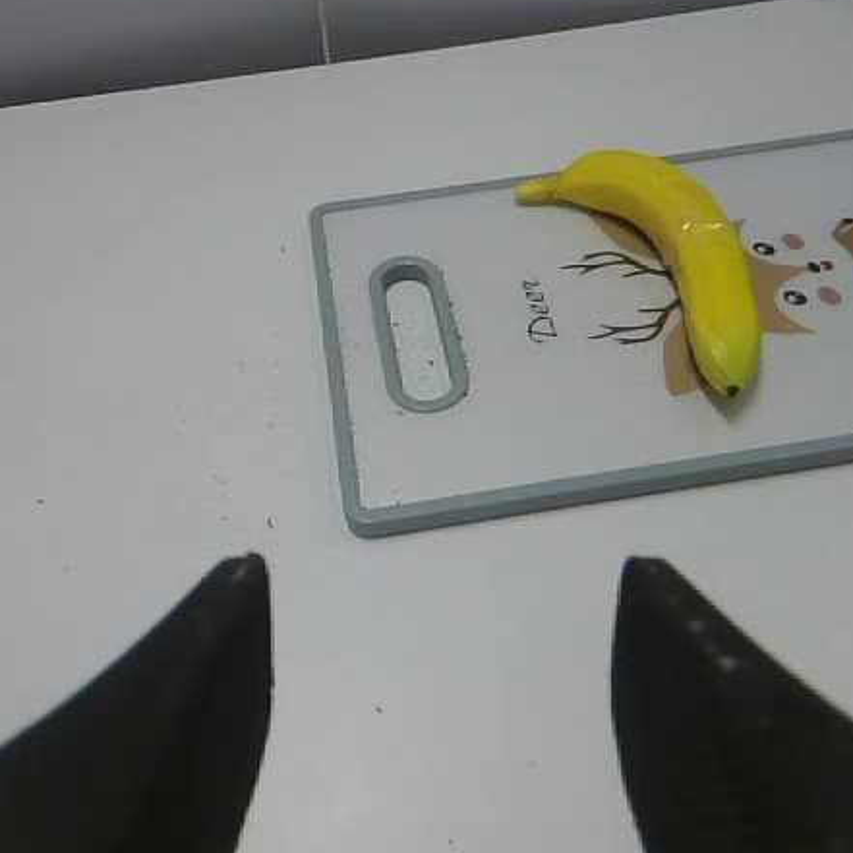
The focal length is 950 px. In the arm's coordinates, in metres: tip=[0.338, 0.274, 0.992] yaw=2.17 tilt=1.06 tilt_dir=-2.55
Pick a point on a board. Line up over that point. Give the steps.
Board: at (362, 447)
Going straight down, the gripper lands: below the picture
Error right in the picture: about -0.028 m
Error up in the picture: about 0.211 m
Picture right, in the arm's axes = (cos(yaw), sin(yaw)) = (cos(2.17), sin(2.17)) = (-0.564, 0.826)
Picture up, in the arm's axes = (-sin(yaw), cos(yaw)) = (-0.826, -0.564)
Move = error right * picture right + error up * picture up = -0.028 * (-0.564, 0.826) + 0.211 * (-0.826, -0.564) = (-0.158, -0.142) m
Target = tip + move = (0.338, 0.274) + (-0.158, -0.142) = (0.180, 0.132) m
Distance to move = sqrt((-0.158)^2 + (-0.142)^2) = 0.212 m
Lined up before the move (within 0.02 m)? 0.212 >= 0.02, so no
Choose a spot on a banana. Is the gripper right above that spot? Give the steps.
Banana: at (674, 250)
Going straight down, the gripper lands: below the picture
Error right in the picture: about 0.129 m
Error up in the picture: about 0.319 m
Picture right, in the arm's axes = (cos(yaw), sin(yaw)) = (cos(2.17), sin(2.17)) = (-0.564, 0.826)
Picture up, in the arm's axes = (-sin(yaw), cos(yaw)) = (-0.826, -0.564)
Move = error right * picture right + error up * picture up = 0.129 * (-0.564, 0.826) + 0.319 * (-0.826, -0.564) = (-0.336, -0.073) m
Target = tip + move = (0.338, 0.274) + (-0.336, -0.073) = (0.002, 0.201) m
Distance to move = sqrt((-0.336)^2 + (-0.073)^2) = 0.344 m
Lined up (within 0.02 m)? 0.344 >= 0.02, so no
